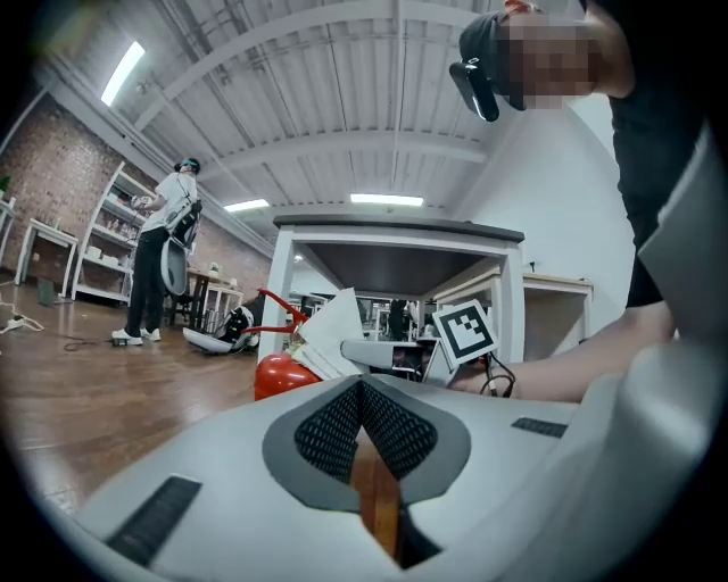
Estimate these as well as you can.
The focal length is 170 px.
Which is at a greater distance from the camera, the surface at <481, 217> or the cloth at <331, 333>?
The surface at <481, 217>, it's more distant.

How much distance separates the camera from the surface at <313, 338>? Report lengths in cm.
It's roughly 22.2 cm from the lens.

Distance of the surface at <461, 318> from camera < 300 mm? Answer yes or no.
Yes

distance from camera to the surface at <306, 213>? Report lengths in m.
Roughly 3.658 m.

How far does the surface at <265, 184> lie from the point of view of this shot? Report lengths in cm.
It's roughly 298.8 cm from the lens.

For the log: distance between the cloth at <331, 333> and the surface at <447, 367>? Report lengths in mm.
Close to 150 mm.

